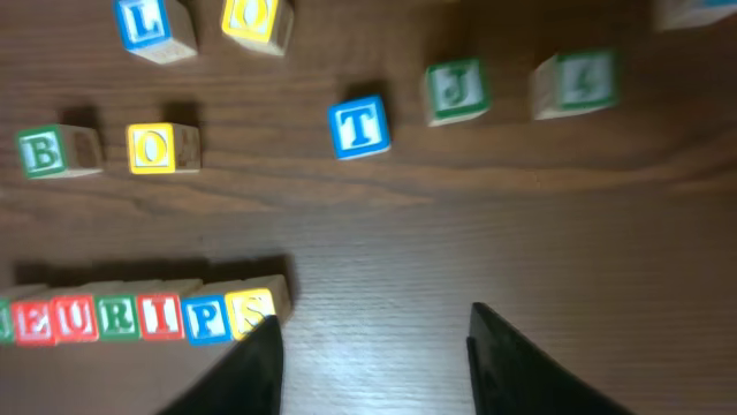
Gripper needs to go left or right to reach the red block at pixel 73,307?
left

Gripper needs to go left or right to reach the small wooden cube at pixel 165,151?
left

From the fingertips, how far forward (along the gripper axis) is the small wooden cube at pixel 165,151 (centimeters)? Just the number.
14.5

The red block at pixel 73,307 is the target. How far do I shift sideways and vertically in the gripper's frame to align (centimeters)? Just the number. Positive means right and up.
-19.2, -9.0

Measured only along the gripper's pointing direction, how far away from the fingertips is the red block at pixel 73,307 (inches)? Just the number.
4.7

